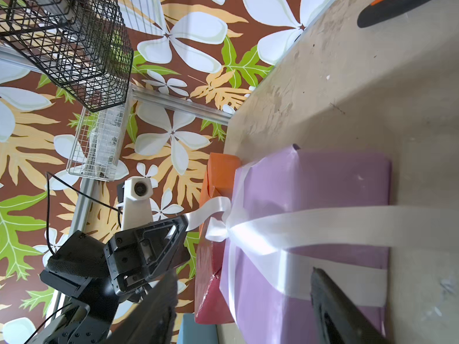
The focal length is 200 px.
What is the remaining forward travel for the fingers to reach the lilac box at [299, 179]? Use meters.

about 0.042m

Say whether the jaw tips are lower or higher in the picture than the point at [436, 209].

lower

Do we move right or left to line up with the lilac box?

right

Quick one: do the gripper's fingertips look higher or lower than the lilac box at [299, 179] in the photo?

lower

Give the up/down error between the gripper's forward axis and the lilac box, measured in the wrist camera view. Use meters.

0.029m up

